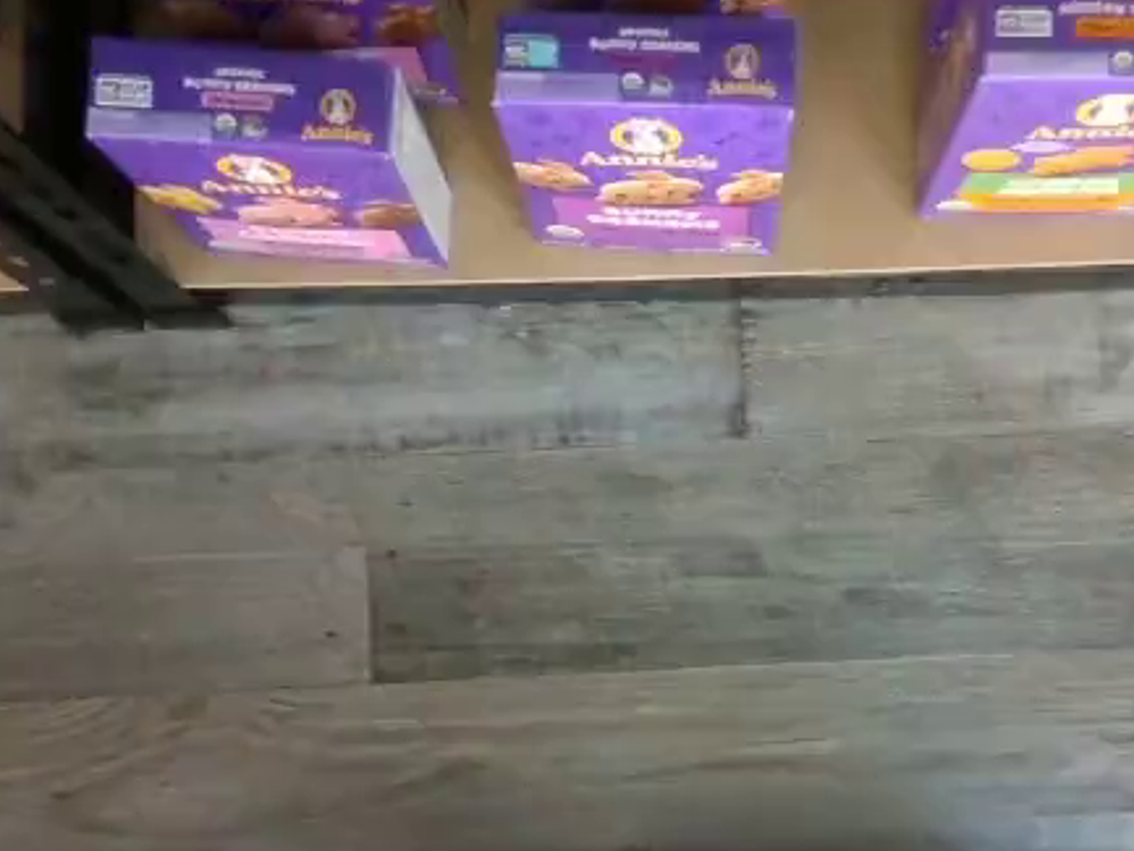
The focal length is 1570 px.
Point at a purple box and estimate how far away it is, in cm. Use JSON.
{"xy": [273, 155], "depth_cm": 73.2}
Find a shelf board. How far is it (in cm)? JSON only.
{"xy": [860, 242], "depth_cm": 92.9}
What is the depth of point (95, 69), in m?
0.721
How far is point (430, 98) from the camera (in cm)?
91.2
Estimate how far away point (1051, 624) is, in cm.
97.8
